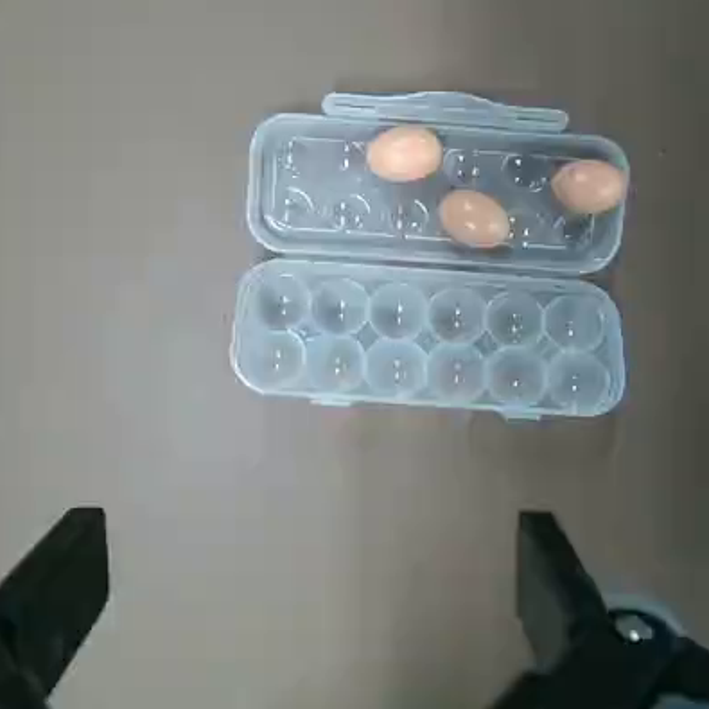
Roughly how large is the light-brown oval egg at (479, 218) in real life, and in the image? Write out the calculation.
Actual size ≈ 5.2 cm
Edges: (440, 218), (507, 218)
Size in pixels = 507 − 440 = 67 px
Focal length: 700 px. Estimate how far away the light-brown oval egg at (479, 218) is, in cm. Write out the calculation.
Depth = focal length × actual size ÷ size in pixels = 700 × 5.2 ÷ 67 = 54.3 cm
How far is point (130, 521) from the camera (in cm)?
61.9
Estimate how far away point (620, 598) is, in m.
0.61
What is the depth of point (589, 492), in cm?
60.4
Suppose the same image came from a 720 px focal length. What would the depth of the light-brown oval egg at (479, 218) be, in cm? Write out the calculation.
Depth = focal length × actual size ÷ size in pixels = 720 × 5.2 ÷ 67 = 55.9 cm
